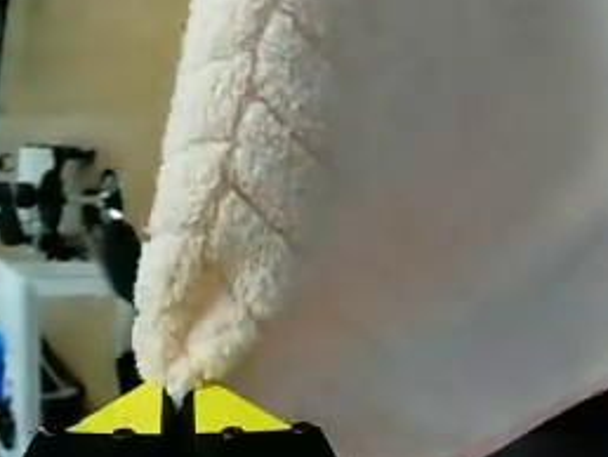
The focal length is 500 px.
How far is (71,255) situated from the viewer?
2.655 m

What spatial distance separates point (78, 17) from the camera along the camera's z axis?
106.41 inches

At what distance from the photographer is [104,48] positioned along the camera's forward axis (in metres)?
2.466

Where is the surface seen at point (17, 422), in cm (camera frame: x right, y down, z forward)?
(-94.3, 70.9, 143.6)

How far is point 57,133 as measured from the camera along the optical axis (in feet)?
9.630

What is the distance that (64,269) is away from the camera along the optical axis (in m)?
1.617

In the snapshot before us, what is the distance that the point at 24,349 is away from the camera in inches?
55.37

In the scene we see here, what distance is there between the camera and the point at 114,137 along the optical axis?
93.87 inches

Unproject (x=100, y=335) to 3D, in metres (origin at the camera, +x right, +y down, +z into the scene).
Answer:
(-1.064, 0.595, 2.479)

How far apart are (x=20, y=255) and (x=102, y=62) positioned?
1569 mm

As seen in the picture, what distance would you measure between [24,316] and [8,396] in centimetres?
36.8

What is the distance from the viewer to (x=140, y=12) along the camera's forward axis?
220.4cm

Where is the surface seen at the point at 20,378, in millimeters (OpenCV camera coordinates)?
(-913, 527, 1422)

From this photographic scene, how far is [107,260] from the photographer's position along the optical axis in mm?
1211
